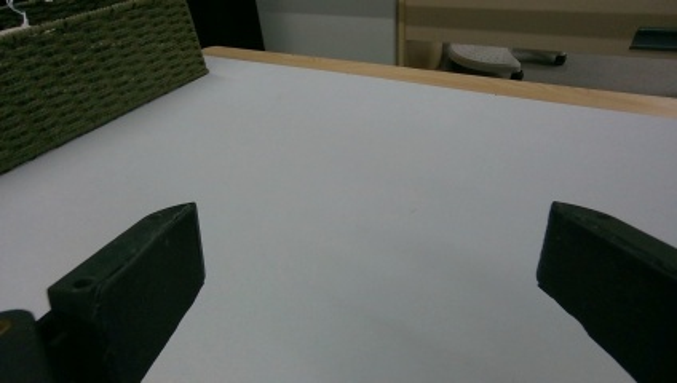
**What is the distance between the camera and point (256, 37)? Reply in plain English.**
In camera coordinates, point (256, 37) has a depth of 162.0 cm.

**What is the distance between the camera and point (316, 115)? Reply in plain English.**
In camera coordinates, point (316, 115) has a depth of 40.0 cm.

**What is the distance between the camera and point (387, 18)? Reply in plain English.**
In camera coordinates, point (387, 18) has a depth of 142.4 cm.

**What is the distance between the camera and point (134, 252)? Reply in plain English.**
In camera coordinates, point (134, 252) has a depth of 6.9 cm.

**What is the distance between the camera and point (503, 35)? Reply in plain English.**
In camera coordinates, point (503, 35) has a depth of 128.2 cm.

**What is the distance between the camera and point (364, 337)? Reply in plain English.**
In camera coordinates, point (364, 337) has a depth of 19.2 cm.

